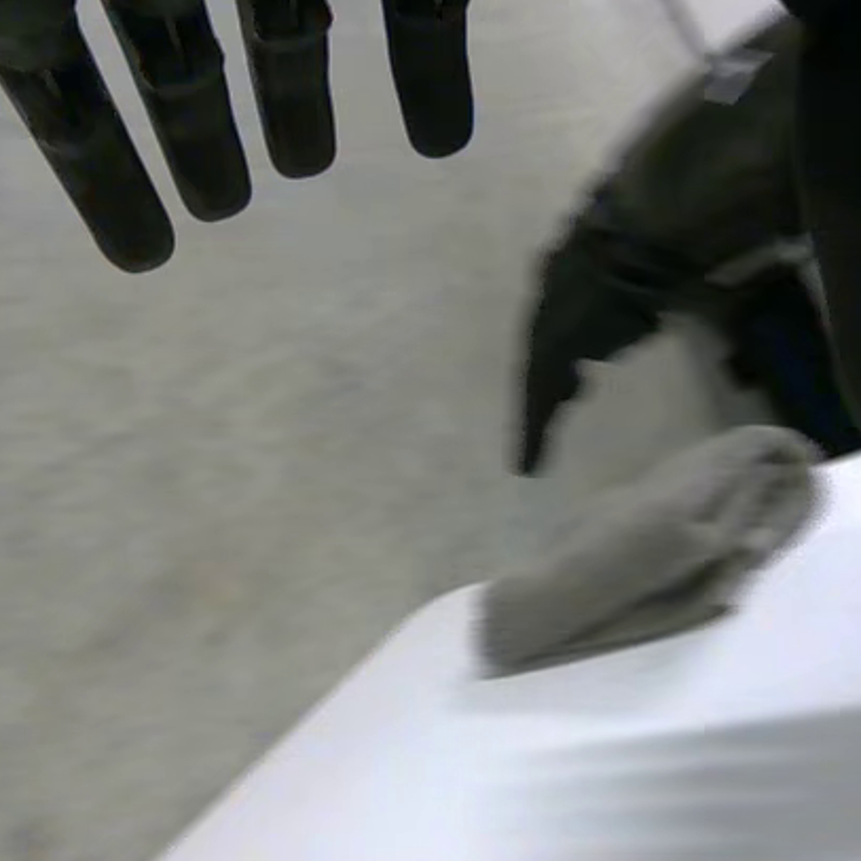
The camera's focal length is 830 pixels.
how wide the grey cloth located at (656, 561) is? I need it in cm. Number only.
9.2
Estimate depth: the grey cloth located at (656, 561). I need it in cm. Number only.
47.0
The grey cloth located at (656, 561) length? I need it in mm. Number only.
255
